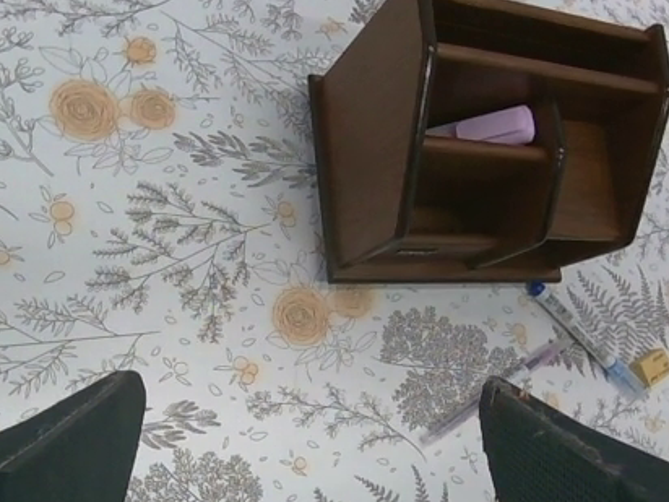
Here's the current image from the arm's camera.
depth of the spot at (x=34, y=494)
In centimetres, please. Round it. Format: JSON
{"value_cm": 9}
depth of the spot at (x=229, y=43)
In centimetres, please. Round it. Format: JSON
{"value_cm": 44}
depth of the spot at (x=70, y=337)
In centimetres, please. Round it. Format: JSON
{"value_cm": 35}
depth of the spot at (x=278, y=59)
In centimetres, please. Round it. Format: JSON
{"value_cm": 46}
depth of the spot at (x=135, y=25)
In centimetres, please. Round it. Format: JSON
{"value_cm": 42}
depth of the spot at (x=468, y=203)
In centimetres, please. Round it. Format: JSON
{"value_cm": 45}
